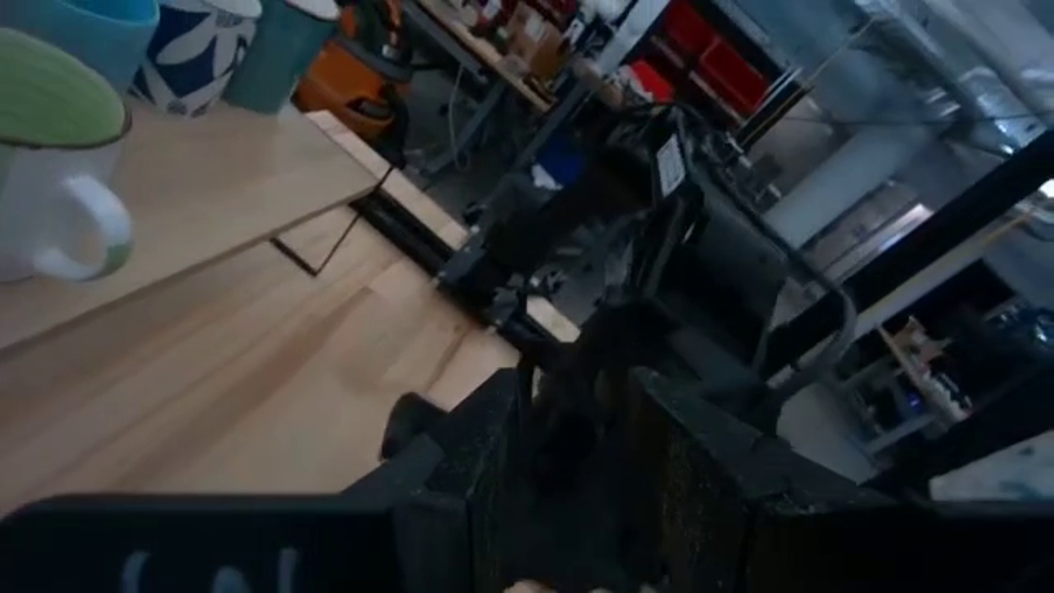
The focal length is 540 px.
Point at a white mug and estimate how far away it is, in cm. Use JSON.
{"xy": [63, 112], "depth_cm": 26.1}
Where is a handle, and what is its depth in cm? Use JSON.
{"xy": [86, 191], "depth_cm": 23.7}
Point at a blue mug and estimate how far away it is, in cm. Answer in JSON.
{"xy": [101, 30], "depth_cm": 31.4}
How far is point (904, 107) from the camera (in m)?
4.747
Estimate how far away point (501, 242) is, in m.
0.722
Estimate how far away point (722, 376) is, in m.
0.212
